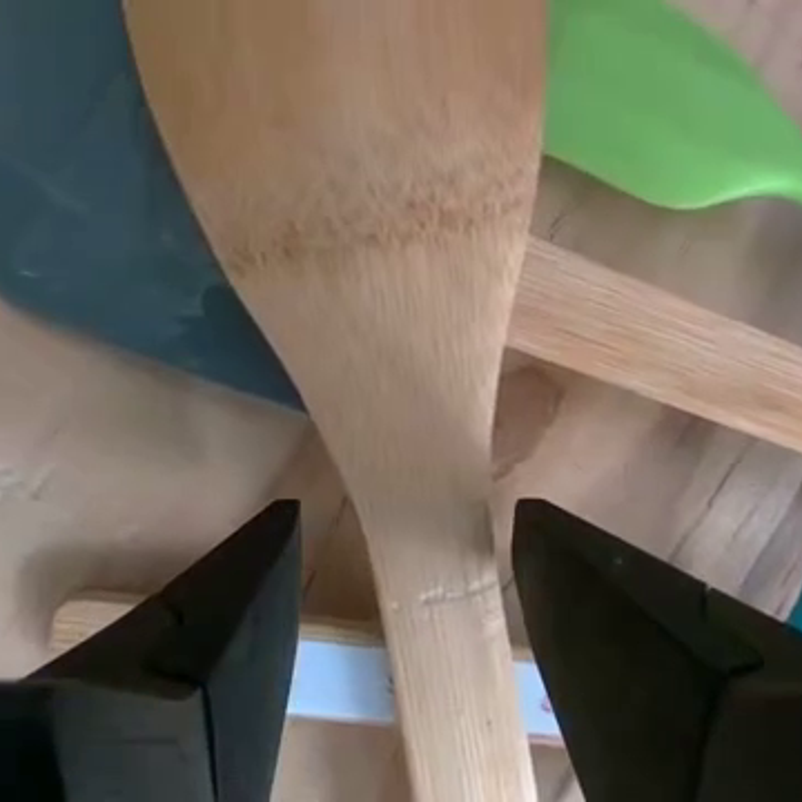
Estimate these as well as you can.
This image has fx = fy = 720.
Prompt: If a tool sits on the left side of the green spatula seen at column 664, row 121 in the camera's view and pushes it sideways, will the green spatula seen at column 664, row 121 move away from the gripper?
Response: yes

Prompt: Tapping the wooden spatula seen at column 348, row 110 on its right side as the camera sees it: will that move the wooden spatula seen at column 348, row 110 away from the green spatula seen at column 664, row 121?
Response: yes

